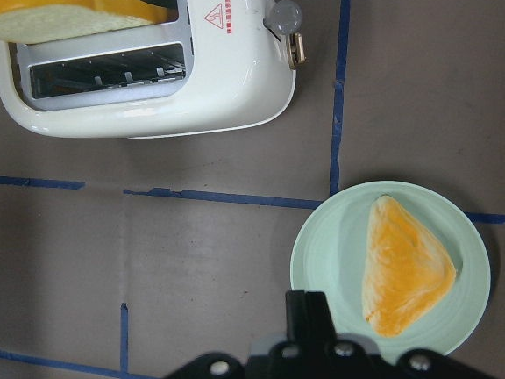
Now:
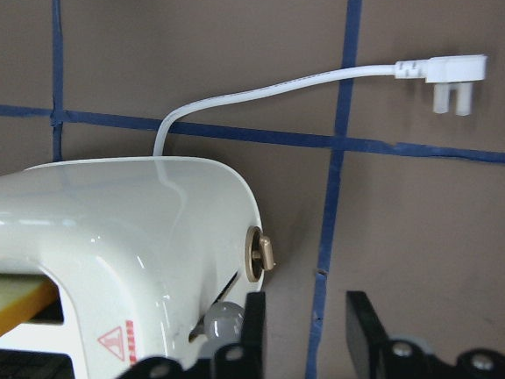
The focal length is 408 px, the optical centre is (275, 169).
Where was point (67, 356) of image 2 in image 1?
[180, 45]
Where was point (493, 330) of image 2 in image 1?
[472, 112]
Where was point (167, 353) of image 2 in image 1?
[251, 20]
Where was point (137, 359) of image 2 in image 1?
[231, 24]
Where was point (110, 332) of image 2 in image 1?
[213, 9]
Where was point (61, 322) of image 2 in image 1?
[177, 18]
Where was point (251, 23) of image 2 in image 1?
out of view
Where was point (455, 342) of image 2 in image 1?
[445, 126]
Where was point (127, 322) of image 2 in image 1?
out of view
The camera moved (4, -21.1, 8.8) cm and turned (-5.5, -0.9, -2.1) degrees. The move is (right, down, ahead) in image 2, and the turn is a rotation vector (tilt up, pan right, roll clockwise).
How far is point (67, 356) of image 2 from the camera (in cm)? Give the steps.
Match in image 1: (180, 45)
Lens distortion: small
Corrected for the turn = (180, 45) rotated by (5.5, 0.9, 2.1) degrees = (189, -2)
Disparity in y = -2 - 356 = -358 px
Pixels from centre = -2 - 169 = -171 px
Depth = (focal length · move down - pixels from centre · move ahead) / disparity = (408 · (-21.1) - (-171) · 8.8) / (-358) = (-8608.8 - (-1504.8)) / (-358) = -7104 / (-358) = 19.8 cm
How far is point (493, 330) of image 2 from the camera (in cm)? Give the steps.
Match in image 1: (472, 112)
Lens distortion: small
Corrected for the turn = (472, 112) rotated by (5.5, 0.9, 2.1) degrees = (486, 78)
Disparity in y = 78 - 330 = -252 px
Pixels from centre = 78 - 169 = -91 px
Depth = (focal length · move down - pixels from centre · move ahead) / disparity = (408 · (-21.1) - (-91) · 8.8) / (-252) = (-8608.8 - (-800.8)) / (-252) = -7808 / (-252) = 31.0 cm
